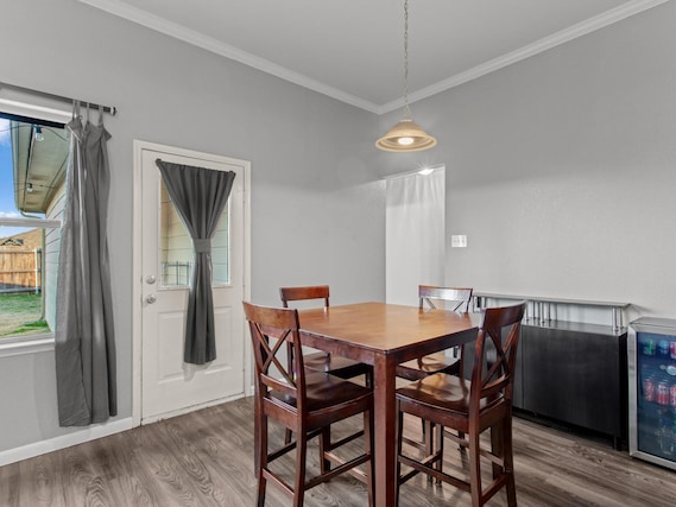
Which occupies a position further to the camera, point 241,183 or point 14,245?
point 241,183

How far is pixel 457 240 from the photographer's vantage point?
153 inches

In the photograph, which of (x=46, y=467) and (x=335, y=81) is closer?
(x=46, y=467)

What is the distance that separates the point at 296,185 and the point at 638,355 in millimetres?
3076

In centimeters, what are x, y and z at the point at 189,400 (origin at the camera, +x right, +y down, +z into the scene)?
(-120, 119, 321)

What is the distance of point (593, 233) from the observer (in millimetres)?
2954

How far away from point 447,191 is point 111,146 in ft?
9.71

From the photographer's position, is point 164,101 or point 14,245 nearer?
point 14,245

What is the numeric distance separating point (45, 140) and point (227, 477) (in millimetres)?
2477

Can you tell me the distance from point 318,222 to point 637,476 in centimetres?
318

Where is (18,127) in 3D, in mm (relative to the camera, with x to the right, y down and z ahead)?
(-2068, -816, 2608)

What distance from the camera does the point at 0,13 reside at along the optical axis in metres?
2.46

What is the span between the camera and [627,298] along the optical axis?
2.77 metres

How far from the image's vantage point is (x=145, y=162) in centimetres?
302

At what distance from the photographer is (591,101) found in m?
2.97

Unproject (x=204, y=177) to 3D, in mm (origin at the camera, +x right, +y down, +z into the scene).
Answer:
(-1088, -623, 3256)

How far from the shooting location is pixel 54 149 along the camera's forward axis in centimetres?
273

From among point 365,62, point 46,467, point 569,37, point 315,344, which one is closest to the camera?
point 315,344

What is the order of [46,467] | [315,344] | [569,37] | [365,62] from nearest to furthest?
[315,344] < [46,467] < [569,37] < [365,62]

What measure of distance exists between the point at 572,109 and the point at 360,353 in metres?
2.77

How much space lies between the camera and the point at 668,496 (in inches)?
78.6

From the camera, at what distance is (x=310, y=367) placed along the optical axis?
7.76 feet

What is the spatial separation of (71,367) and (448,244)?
128 inches
